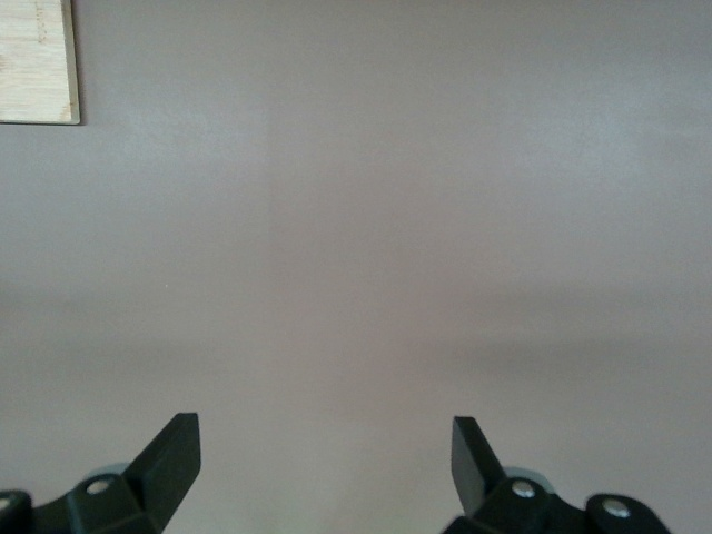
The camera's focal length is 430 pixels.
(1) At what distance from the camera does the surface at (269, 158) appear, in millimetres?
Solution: about 539 mm
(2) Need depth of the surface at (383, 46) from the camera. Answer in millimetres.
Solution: about 513 mm
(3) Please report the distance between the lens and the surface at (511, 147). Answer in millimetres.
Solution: about 532 mm
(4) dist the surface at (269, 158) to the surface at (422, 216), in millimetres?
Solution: about 205 mm
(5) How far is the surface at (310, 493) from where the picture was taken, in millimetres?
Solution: about 623 mm
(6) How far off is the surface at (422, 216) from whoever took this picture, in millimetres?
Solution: about 549 mm
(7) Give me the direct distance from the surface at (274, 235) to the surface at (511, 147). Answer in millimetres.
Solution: about 318 mm
